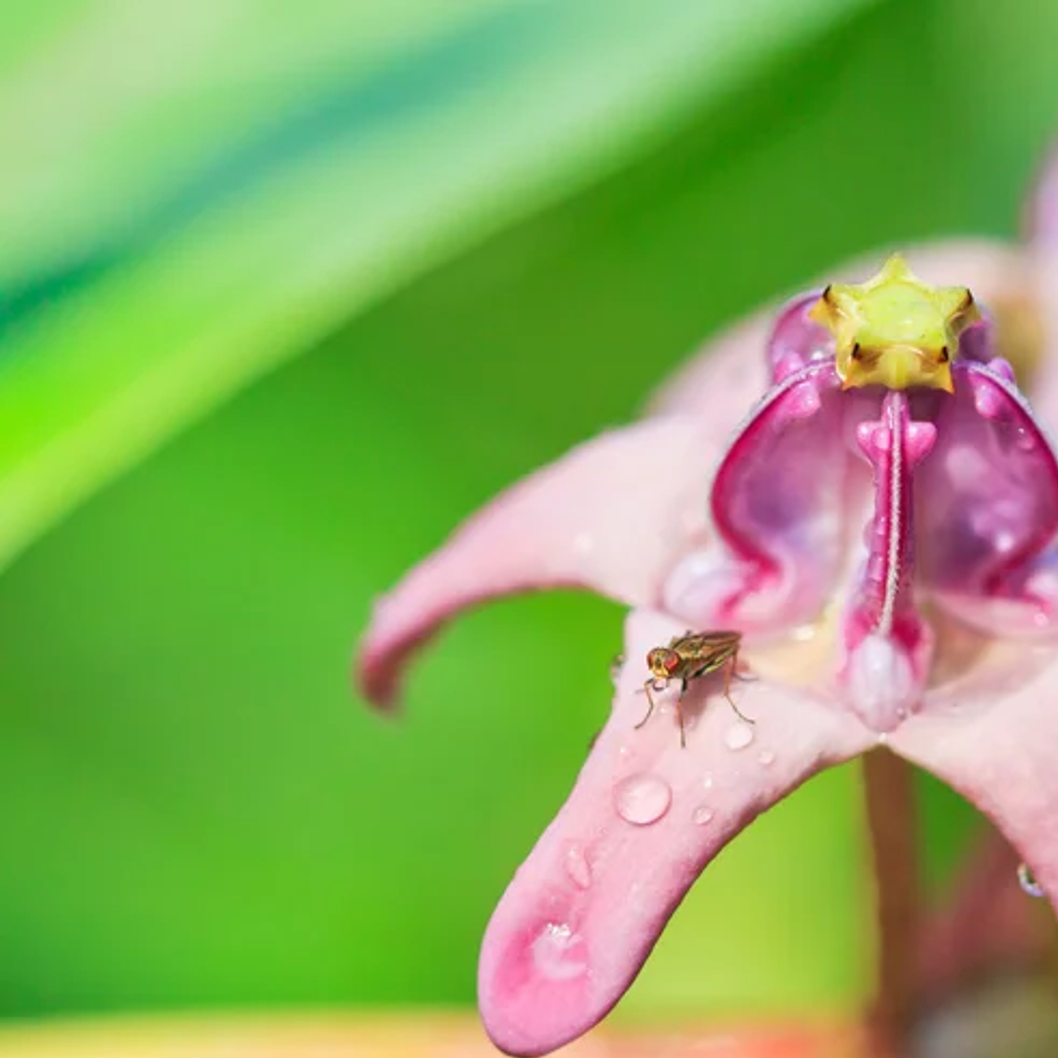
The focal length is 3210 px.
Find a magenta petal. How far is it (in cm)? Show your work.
Position in the image: (641, 841)
Opposite edges: (490, 1035), (766, 686)
Span in the image = √((766 − 490)² + (1035 − 686)²) = 445 px
Real span ≈ 1.8 cm
Depth = focal length × real span / span in the image = 3210 × 1.8 / 445 = 13.0 cm
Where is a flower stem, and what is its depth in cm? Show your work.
Position in the image: (895, 886)
Opposite edges: (886, 748), (901, 1041)
Span in the image = √((901 − 886)² + (1041 − 748)²) = 293 px
Real span ≈ 1.4 cm
Depth = focal length × real span / span in the image = 3210 × 1.4 / 293 = 15.3 cm
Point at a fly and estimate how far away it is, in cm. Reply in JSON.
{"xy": [692, 666], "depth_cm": 13.1}
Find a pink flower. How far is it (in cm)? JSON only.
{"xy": [871, 641], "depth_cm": 13.4}
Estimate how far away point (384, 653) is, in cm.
14.5
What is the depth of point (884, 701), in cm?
13.1
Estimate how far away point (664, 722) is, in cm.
13.0
